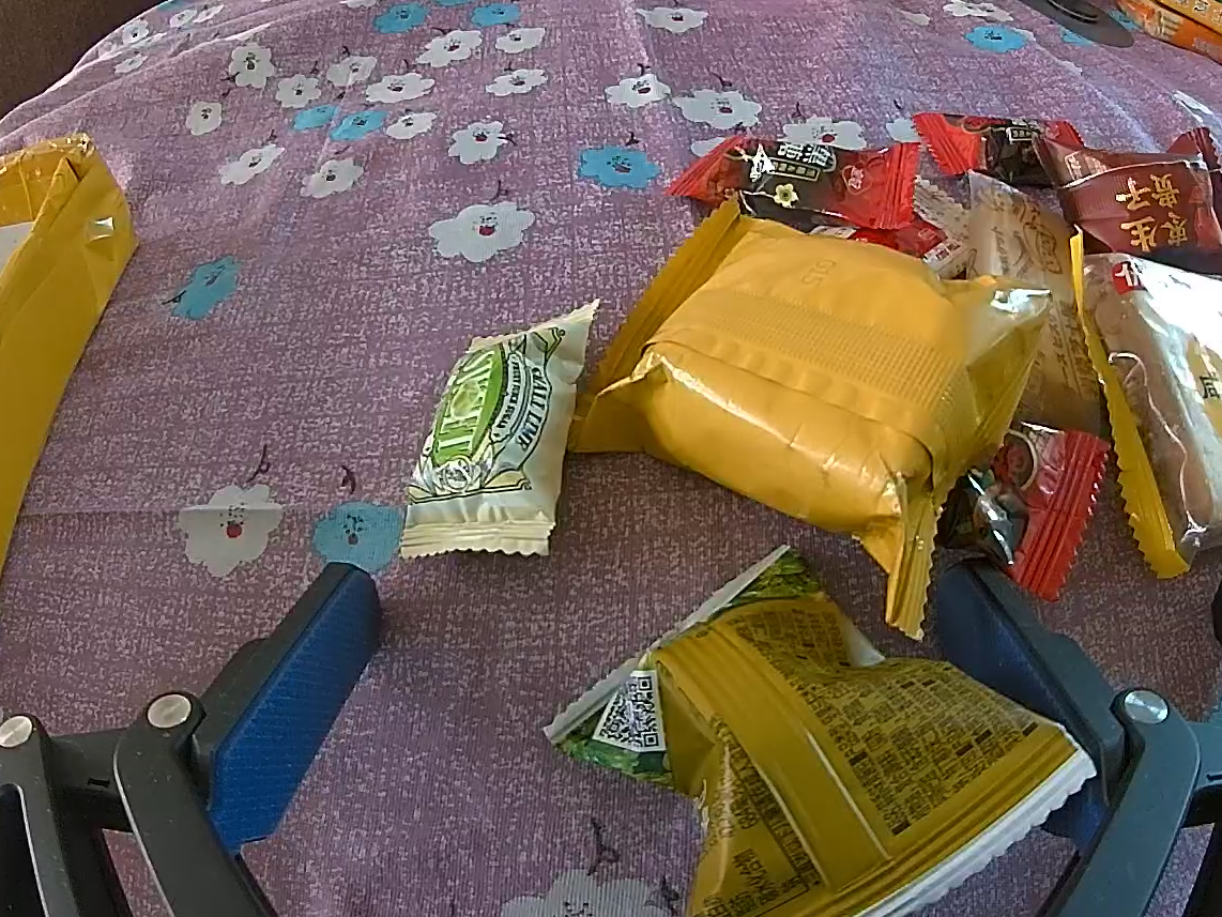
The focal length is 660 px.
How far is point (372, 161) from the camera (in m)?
0.187
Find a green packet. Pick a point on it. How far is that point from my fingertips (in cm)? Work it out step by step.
Where the fingertips would meet: pixel (656, 547), depth ≈ 13.1 cm
Green packet: pixel (484, 483), depth ≈ 10.5 cm
Forward = object depth − fingertip depth = 10.5 − 13.1 = -2.6 cm
Right of the fingertips ≈ -2.8 cm
Down from the fingertips ≈ -1.7 cm
Distance = √(forward² + right² + down²) = √((-2.6)² + (-2.8)² + (-1.7)²) = 4.2 cm
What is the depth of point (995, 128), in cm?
17.7
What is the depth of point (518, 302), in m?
0.152
